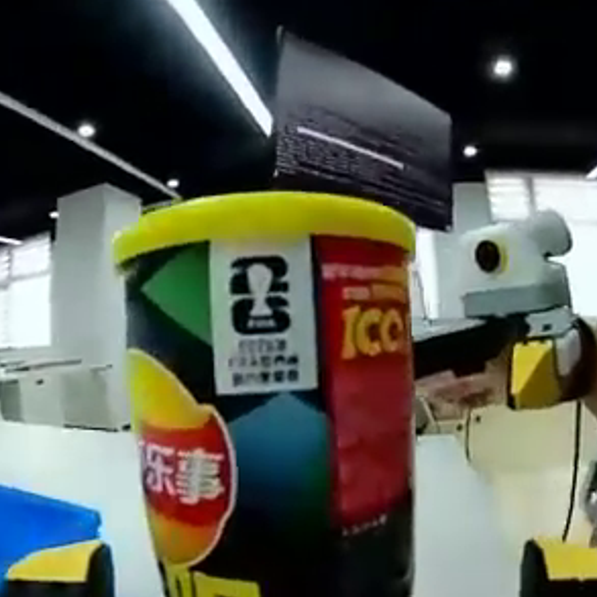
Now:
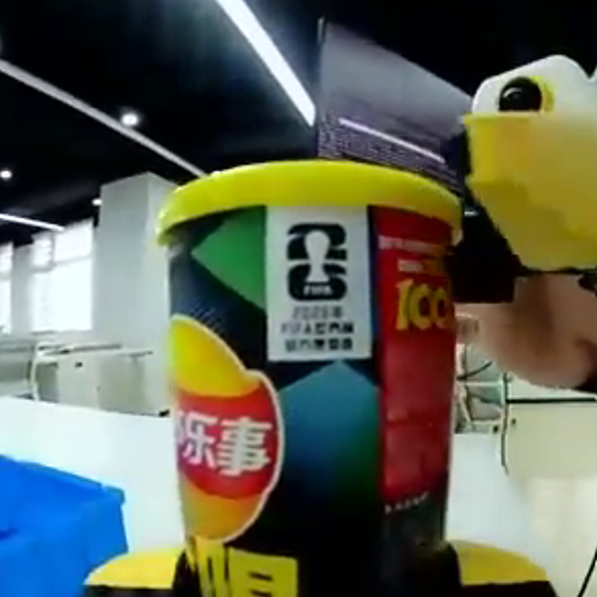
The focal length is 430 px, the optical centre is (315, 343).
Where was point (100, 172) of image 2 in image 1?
[57, 184]
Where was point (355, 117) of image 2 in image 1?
[313, 125]
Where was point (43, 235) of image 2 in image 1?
[2, 250]
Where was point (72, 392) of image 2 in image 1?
[35, 410]
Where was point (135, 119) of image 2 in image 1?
[92, 130]
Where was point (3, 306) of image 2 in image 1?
out of view
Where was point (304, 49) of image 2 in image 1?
[262, 60]
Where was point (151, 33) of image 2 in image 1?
[110, 43]
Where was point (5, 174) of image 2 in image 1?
out of view
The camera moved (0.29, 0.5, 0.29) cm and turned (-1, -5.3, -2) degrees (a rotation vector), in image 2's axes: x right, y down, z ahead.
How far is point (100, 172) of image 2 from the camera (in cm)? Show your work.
Match in image 1: (57, 184)
Lens distortion: too large to triangulate
Depth ≈ 412.4 cm
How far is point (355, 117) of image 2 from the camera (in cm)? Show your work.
Match in image 1: (313, 125)
Lens distortion: too large to triangulate
Depth ≈ 71.7 cm
